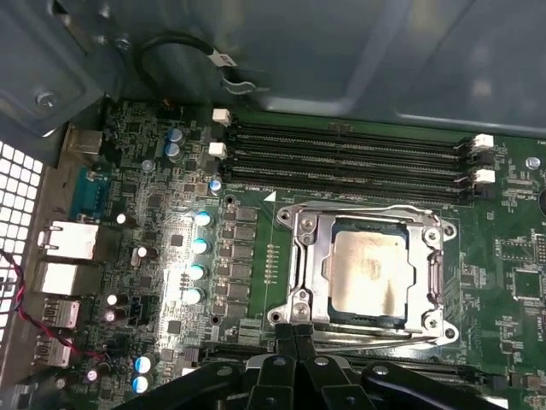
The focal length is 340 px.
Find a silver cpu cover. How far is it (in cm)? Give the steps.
Pixel: (367, 275)
Endpoints: (362, 343), (369, 208)
Span in the image = sqrt((369 - 362)^2 + (343 - 208)^2) = 135 px
Physical span ≈ 7.3 cm
Distance from the camera = focal length * physical span / span in the image = 340 * 7.3 / 135 = 18.4 cm
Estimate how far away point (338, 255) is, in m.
0.18
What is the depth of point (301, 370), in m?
0.11
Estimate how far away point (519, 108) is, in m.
0.18
